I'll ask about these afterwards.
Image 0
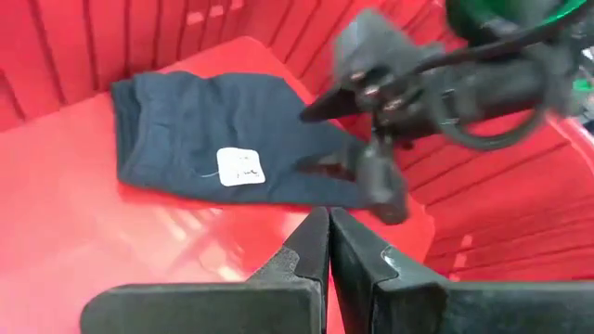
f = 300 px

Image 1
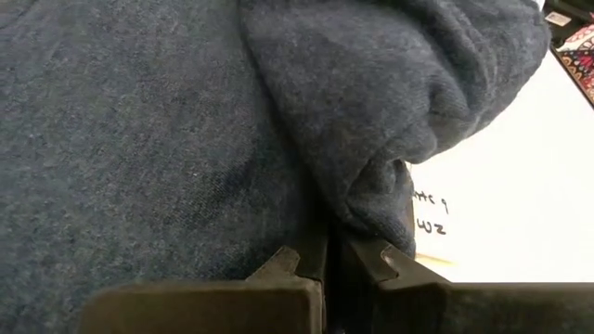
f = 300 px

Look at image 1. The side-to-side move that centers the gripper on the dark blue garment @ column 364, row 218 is 0.008 m to the right.
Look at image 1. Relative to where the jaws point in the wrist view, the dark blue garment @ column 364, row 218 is 0.015 m up.
